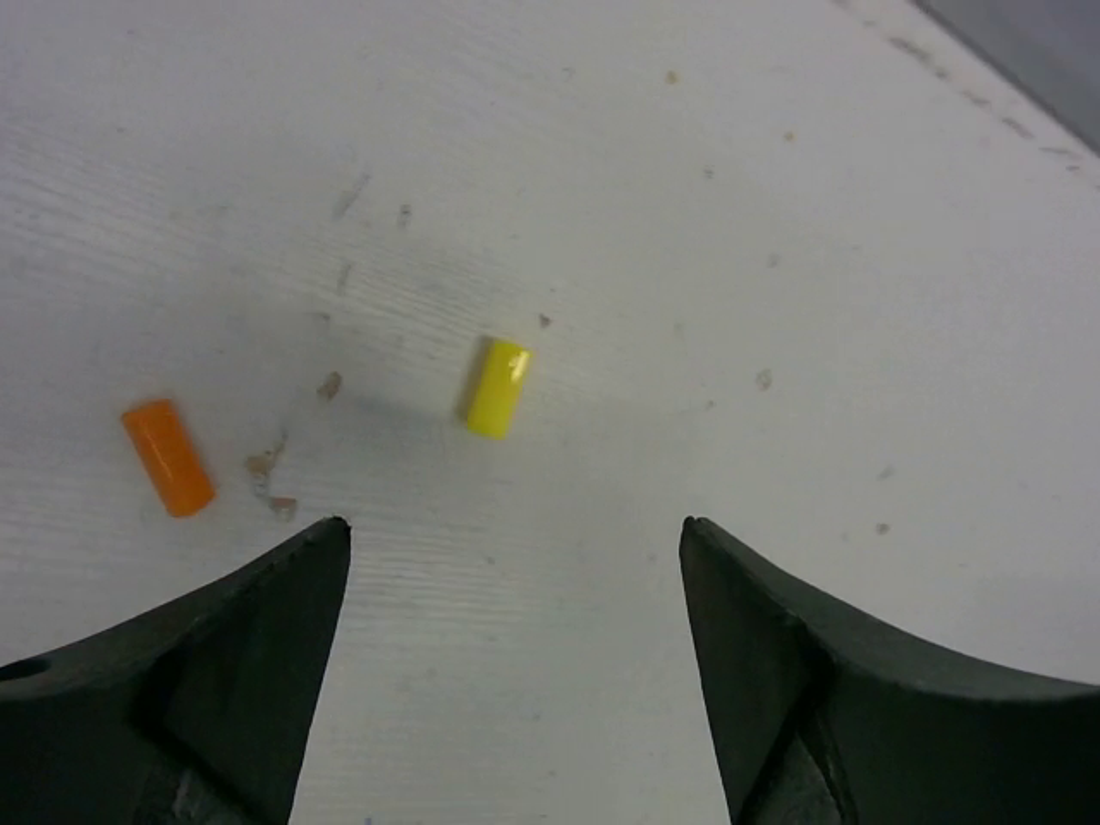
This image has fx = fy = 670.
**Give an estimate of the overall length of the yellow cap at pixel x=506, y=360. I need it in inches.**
1.2 in.

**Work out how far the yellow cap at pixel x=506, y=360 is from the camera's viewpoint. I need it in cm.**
21.3 cm.

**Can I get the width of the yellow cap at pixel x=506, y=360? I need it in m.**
0.013 m.

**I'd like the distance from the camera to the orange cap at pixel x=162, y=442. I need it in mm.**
175 mm.

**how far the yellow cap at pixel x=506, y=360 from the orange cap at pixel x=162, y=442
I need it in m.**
0.099 m.

